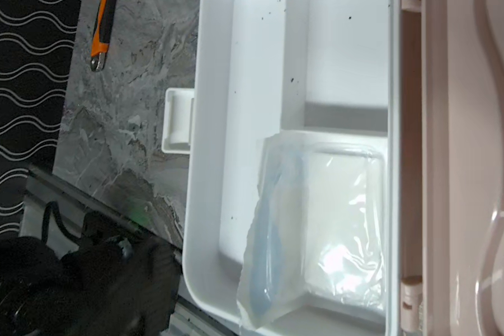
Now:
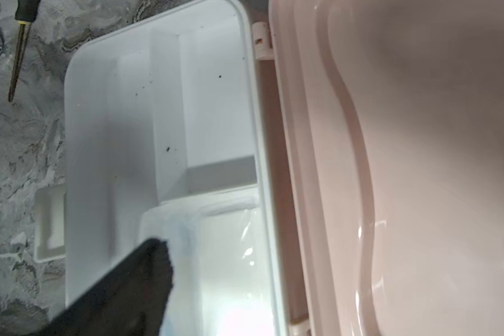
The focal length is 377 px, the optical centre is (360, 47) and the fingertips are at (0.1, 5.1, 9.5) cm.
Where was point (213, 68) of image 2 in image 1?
[344, 8]
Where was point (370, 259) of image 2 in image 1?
[496, 246]
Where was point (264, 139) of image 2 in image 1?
[399, 94]
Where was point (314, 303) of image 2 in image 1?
[429, 270]
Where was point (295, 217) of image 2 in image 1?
[422, 181]
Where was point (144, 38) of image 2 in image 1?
out of view
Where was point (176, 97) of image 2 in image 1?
[303, 29]
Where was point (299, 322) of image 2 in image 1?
[412, 284]
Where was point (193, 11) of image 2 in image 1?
out of view
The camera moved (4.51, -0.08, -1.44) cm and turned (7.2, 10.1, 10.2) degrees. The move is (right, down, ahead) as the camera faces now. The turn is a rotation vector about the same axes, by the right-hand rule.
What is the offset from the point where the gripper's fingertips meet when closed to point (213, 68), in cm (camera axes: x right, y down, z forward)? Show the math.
In image 1: (344, 8)
Lens distortion: small
With the camera's turn undone = (344, 8) rotated by (-7.2, -10.1, -10.2) degrees = (274, 65)
Shift in x = 274 − 213 = 61 px
Pixels from centre = 274 − 360 = -86 px
Depth = (focal length × move right − pixels from centre × move ahead) / shift = (377 × 4.51 − (-86) × (-1.44)) / 61 = (1700.27 − 123.84) / 61 = 1576.43 / 61 = 25.8 cm
Right of the camera = (x − centre x) × depth / focal length = (213 − 360) × 25.8 / 377 = -10.1 cm
Down from the camera = (y − centre y) × depth / focal length = (68 − 47) × 25.8 / 377 = 1.4 cm
From the fingertips = (right, down, depth) − fingertips = (-10.1, 1.4, 25.8) − (0.1, 5.1, 9.5) = (-10.2, -3.7, 16.3) cm
Between the fingers? no
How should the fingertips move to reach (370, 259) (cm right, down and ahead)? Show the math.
In image 1: (496, 246)
Lens distortion: small
With the camera's turn undone = (496, 246) rotated by (-7.2, -10.1, -10.2) degrees = (469, 275)
Shift in x = 469 − 370 = 99 px
Pixels from centre = 469 − 360 = 109 px
Depth = (focal length × move right − pixels from centre × move ahead) / shift = (377 × 4.51 − 109 × (-1.44)) / 99 = (1700.27 − (-156.96)) / 99 = 1857.23 / 99 = 18.8 cm
Right of the camera ≈ 0.5 cm
Down from the camera ≈ 9.9 cm
From the fingertips = (right, down, depth) − fingertips = (0.5, 9.9, 18.8) − (0.1, 5.1, 9.5) = (0.4, 4.8, 9.3) cm
Between the fingers? no
